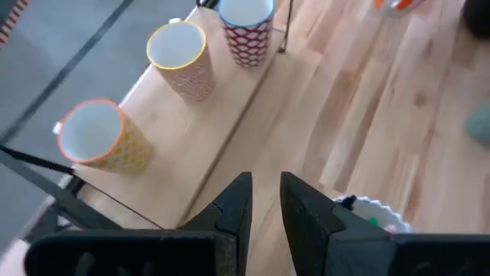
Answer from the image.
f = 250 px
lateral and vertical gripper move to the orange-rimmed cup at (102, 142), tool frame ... 20 cm to the left / 6 cm down
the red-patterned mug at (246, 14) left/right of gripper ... left
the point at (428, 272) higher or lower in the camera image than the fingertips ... lower
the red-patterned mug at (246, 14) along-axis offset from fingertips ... 33 cm
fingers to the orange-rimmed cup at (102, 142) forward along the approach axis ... 21 cm
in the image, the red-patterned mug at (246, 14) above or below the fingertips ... above
